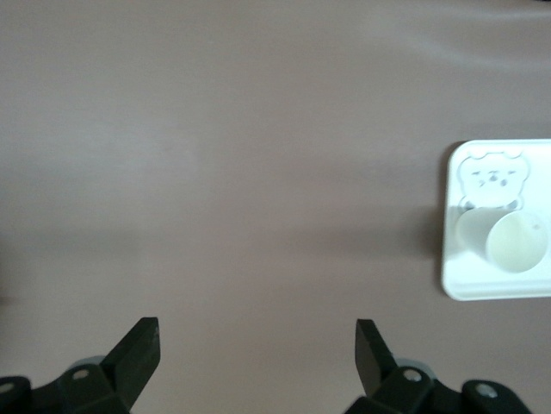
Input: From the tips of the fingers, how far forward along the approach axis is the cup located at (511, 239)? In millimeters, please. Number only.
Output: 246
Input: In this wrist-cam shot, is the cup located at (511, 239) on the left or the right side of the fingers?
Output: right
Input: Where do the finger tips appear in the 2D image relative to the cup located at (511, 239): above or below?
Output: below
